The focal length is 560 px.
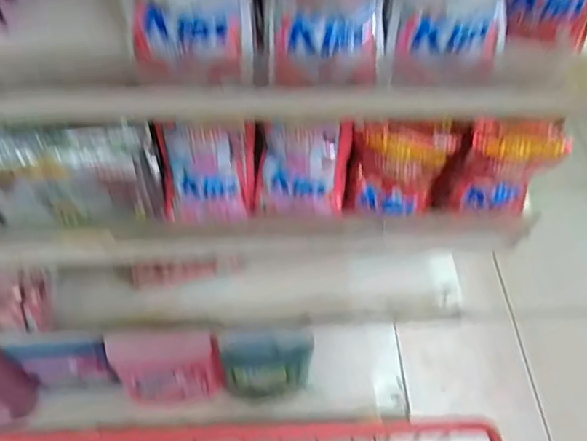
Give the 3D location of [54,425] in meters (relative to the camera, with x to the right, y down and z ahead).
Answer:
(-0.457, 0.391, 1.076)

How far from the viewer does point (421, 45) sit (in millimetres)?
400

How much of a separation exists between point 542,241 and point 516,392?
57.3 centimetres

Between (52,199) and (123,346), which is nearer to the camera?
(52,199)

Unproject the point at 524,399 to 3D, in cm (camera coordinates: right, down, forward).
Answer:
(56.1, 43.3, 136.7)

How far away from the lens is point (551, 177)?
5.646 feet

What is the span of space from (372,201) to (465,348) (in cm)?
100.4

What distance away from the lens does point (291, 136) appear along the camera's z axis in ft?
1.74

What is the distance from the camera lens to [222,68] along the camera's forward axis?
39.5cm

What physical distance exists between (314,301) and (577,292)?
48.10 inches

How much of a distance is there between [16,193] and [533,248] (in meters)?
1.63

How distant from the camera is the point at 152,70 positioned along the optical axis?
39.6cm

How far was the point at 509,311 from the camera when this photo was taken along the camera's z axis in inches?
58.64

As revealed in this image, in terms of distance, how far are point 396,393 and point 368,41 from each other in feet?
3.14

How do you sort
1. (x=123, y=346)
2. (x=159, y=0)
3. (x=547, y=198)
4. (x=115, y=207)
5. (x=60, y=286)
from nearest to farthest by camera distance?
(x=159, y=0) < (x=115, y=207) < (x=60, y=286) < (x=123, y=346) < (x=547, y=198)

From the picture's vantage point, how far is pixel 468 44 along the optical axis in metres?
0.40

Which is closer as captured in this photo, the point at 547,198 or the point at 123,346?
the point at 123,346

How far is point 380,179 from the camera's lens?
21.93 inches

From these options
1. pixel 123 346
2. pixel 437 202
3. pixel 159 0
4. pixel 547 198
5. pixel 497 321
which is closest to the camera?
pixel 159 0

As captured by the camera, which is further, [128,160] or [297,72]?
[128,160]

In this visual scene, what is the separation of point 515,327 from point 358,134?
44.43 inches

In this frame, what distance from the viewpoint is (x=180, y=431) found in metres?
1.09

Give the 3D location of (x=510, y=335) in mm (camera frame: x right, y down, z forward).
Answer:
(556, 296, 1446)
